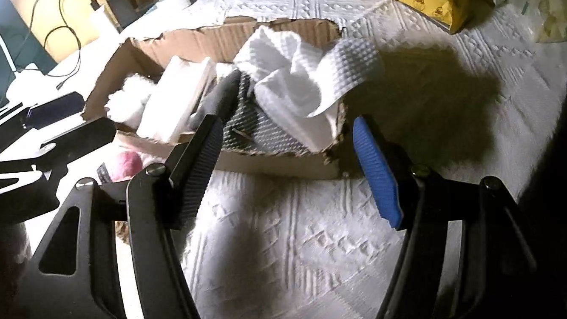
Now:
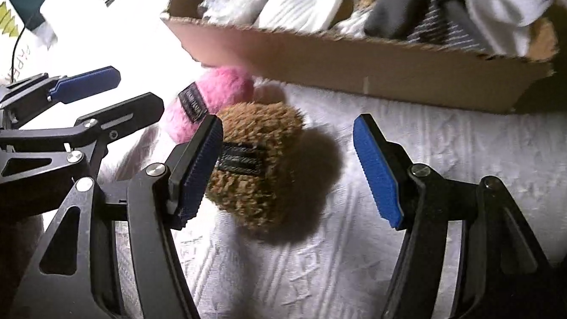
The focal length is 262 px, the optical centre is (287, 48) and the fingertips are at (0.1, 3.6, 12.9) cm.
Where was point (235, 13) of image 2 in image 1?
[128, 112]
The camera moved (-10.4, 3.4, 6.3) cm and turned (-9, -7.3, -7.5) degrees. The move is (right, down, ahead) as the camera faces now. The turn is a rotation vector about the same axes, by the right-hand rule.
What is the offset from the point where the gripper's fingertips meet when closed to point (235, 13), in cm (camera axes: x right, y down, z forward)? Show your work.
Same point in image 1: (128, 112)
Lens distortion: too large to triangulate
Depth by eye ≈ 19.5 cm
Right of the camera ≈ -4.0 cm
Down from the camera ≈ -2.7 cm
Offset = (right, down, depth) - fingertips = (-4.0, -2.7, 19.5) - (0.1, 3.6, 12.9) = (-4.1, -6.3, 6.6) cm
Between the fingers? no
